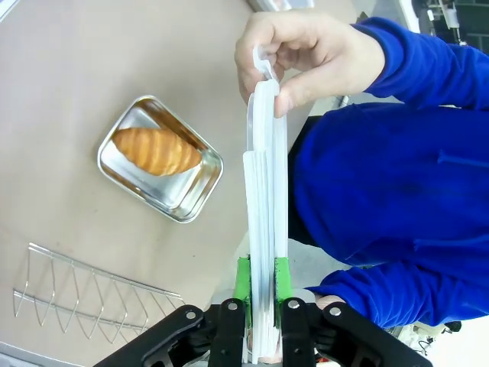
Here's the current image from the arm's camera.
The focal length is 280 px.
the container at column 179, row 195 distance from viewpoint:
439 mm
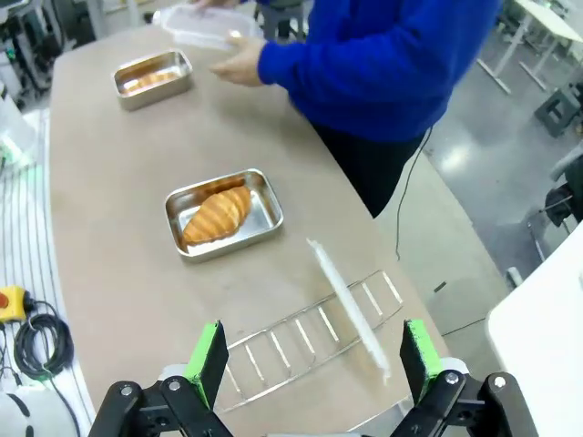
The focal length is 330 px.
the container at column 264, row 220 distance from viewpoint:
586 mm
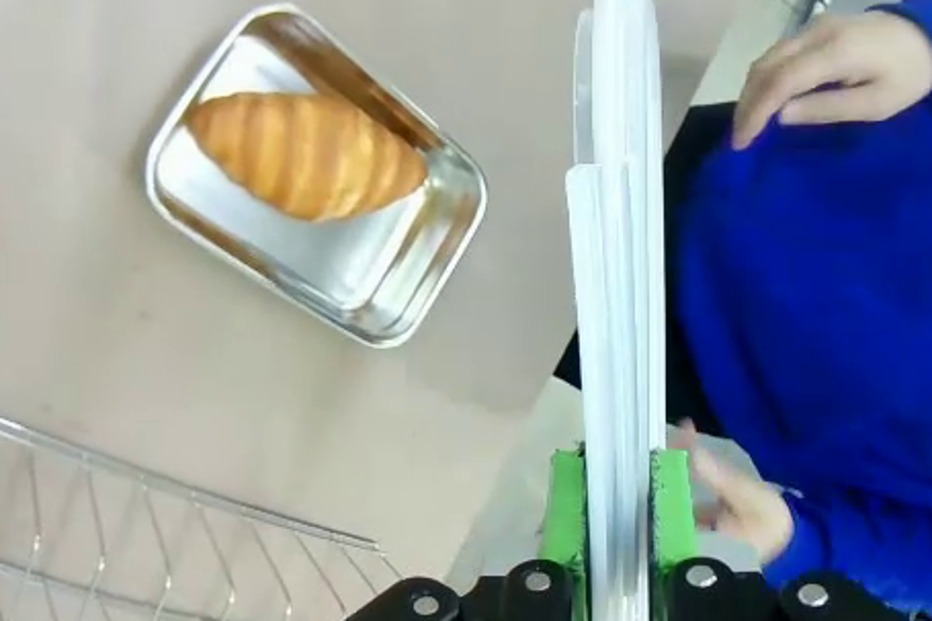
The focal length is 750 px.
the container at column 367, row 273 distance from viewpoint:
435 mm
